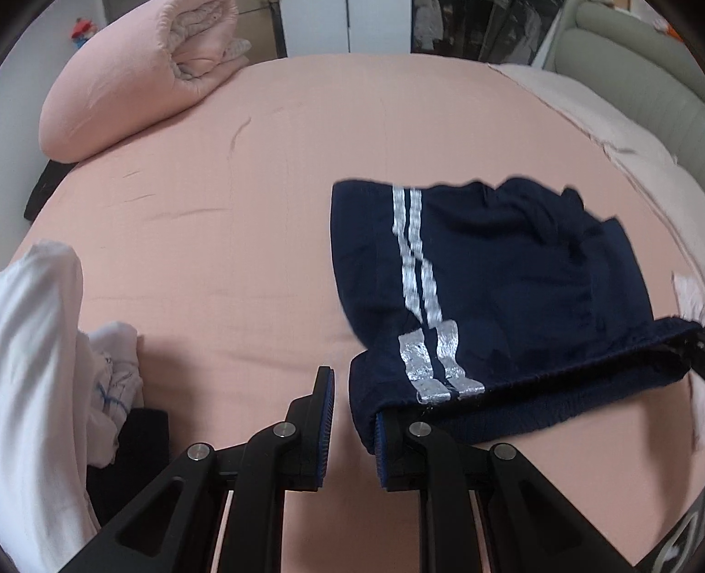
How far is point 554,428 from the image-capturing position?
0.13 metres

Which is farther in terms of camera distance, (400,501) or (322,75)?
(322,75)

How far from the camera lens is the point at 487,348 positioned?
15.6cm

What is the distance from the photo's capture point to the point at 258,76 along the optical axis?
65.1cm

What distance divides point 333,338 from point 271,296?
0.194ft

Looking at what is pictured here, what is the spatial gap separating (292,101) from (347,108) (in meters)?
0.13

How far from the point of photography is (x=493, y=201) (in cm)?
22.8

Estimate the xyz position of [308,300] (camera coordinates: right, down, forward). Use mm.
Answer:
(-32, 10, 202)

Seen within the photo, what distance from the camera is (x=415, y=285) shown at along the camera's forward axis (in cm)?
18.8

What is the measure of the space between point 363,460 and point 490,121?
1.772 ft

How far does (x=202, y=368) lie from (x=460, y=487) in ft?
0.59

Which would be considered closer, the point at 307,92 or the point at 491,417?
the point at 491,417

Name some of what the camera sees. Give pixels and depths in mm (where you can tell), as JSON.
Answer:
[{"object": "rolled pink duvet", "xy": [138, 67]}, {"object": "pink bed sheet", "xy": [244, 227], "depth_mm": 251}]

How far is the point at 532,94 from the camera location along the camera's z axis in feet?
1.98

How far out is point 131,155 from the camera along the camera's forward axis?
0.43 meters

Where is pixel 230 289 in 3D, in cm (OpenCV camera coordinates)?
(-9.8, 0.2, 21.0)

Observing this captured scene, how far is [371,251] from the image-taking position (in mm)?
206

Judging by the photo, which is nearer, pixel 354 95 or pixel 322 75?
pixel 354 95
